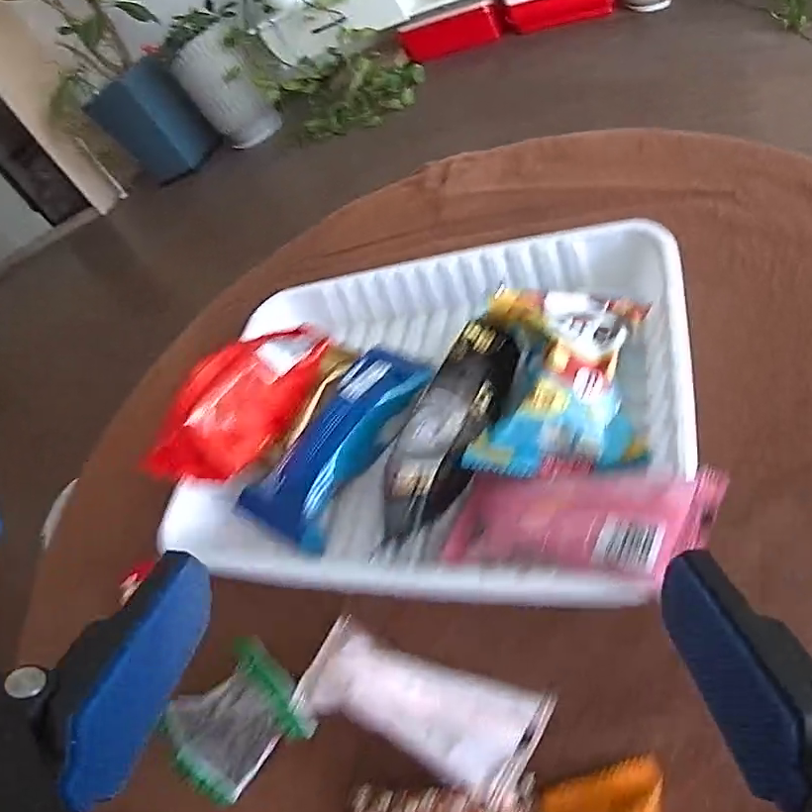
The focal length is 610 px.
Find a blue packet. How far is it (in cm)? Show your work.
Position in the image: (346, 437)
Edges: (275, 531), (387, 351)
Span in pixels = √((387 - 275)² + (531 - 351)²) = 212 px
Physical span ≈ 11.4 cm
Distance = focal length × physical span / span in pixels = 610 × 11.4 / 212 = 32.8 cm
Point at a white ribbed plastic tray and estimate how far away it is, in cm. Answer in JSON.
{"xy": [412, 307], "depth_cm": 38.0}
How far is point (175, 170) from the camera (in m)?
2.41
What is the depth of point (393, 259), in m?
0.43
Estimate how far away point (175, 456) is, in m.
0.30
